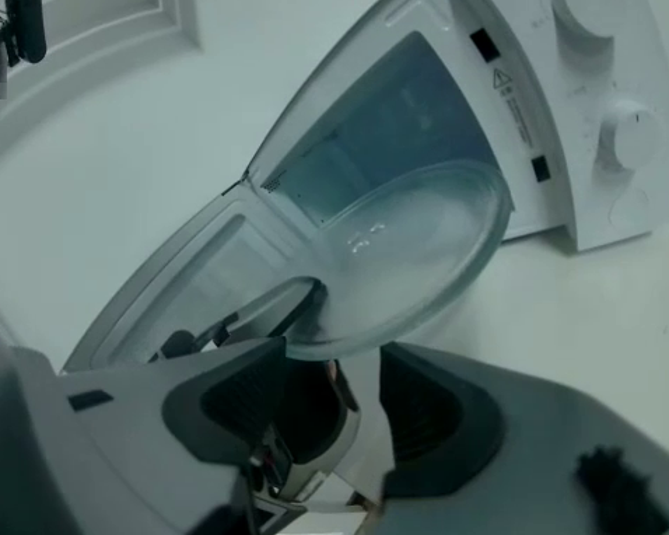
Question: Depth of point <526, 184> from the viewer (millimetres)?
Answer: 130 mm

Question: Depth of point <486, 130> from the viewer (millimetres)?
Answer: 117 mm

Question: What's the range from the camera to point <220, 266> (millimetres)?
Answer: 267 mm

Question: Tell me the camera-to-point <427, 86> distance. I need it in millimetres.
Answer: 264 mm

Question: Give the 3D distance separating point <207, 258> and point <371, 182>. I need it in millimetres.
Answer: 388 mm

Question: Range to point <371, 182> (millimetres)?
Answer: 474 mm

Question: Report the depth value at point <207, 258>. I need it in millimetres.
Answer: 255 mm

